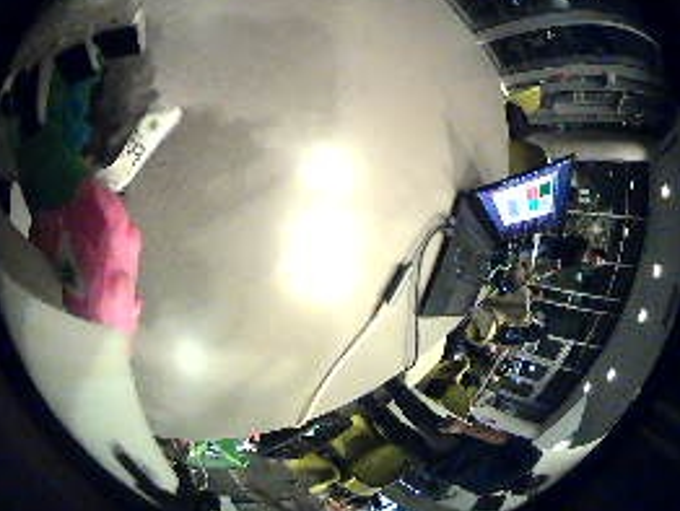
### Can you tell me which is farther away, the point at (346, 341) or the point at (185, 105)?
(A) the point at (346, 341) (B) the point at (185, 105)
A

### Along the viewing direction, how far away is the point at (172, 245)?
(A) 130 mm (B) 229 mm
A

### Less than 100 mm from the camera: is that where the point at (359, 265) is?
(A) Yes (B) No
B

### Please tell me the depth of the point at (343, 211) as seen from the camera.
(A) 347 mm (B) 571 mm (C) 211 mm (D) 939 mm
C

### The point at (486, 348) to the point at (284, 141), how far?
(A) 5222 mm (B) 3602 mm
B

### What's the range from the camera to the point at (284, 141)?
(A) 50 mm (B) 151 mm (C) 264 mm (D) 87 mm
B

